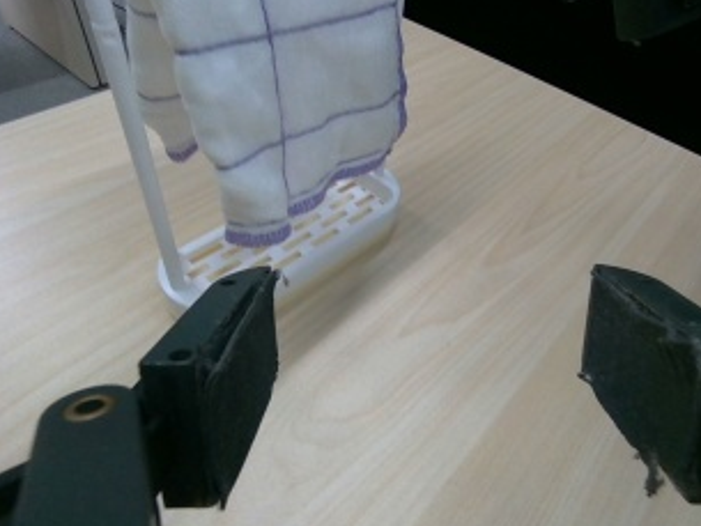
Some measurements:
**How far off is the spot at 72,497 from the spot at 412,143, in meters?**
Roughly 0.394 meters

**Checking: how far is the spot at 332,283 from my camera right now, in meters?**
Roughly 0.310 meters

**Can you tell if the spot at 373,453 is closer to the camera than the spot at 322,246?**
Yes

